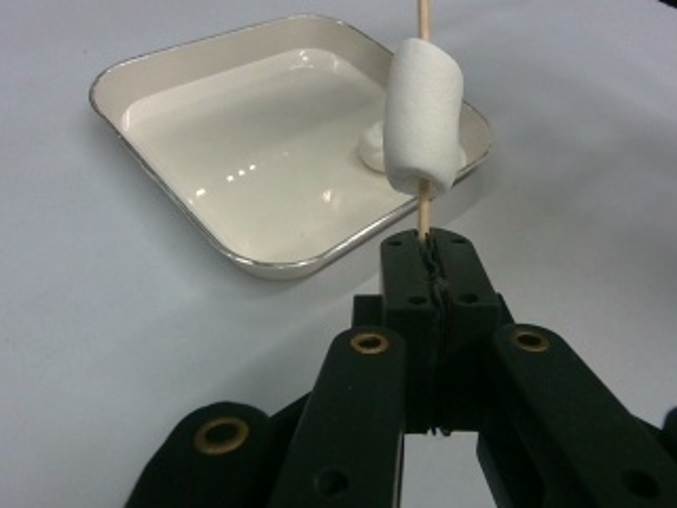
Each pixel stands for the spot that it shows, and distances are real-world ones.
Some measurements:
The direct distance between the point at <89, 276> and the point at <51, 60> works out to 151 millimeters.
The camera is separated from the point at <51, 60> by 260 millimeters.
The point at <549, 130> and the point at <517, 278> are 117 millimeters apart.
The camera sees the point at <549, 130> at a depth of 260 millimeters.
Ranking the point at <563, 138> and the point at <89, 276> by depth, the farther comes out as the point at <563, 138>.
